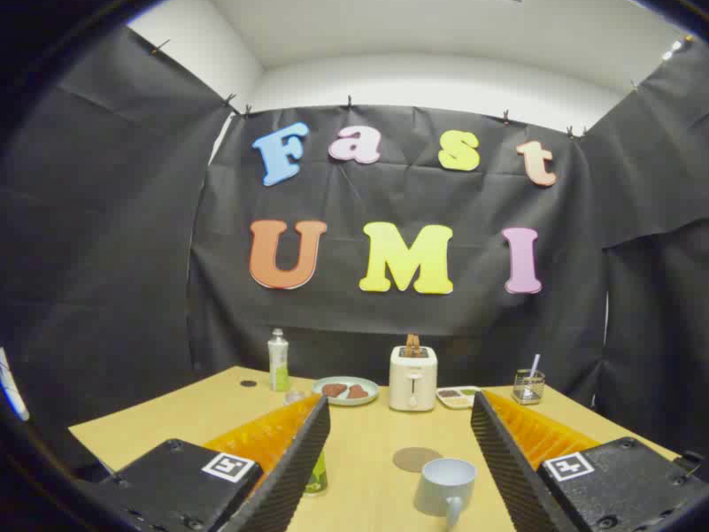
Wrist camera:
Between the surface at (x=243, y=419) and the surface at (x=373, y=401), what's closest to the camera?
the surface at (x=243, y=419)
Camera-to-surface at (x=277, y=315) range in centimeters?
103.2 cm
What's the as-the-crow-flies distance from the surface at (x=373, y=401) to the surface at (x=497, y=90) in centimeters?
184.6 cm
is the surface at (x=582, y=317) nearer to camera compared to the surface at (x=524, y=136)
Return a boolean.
true
